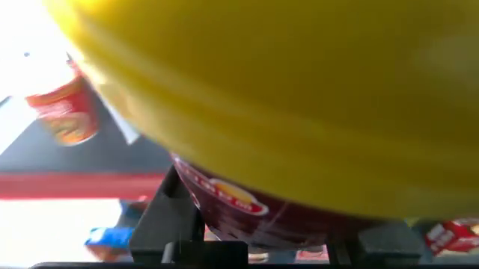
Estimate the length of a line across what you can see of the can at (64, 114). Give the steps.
Actual size ≈ 6.9 cm
Opposite edges: (45, 123), (91, 103)
Size in pixels = √((91 − 45)² + (123 − 103)²) = 50 px
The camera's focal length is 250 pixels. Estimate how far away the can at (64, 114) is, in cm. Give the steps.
Depth = focal length × actual size ÷ size in pixels = 250 × 6.9 ÷ 50 = 34.5 cm
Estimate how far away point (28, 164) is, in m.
0.36
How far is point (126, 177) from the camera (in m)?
0.36
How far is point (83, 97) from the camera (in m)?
0.36
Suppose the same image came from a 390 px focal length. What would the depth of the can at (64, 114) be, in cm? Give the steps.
Depth = focal length × actual size ÷ size in pixels = 390 × 6.9 ÷ 50 = 53.8 cm
